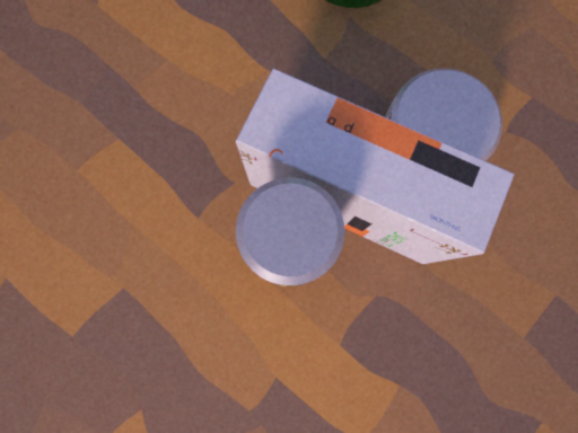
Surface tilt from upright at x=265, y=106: 90 deg
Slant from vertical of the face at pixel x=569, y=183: 90 deg
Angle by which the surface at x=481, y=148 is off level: 1 deg
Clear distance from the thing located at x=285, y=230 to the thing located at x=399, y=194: 1.0 cm
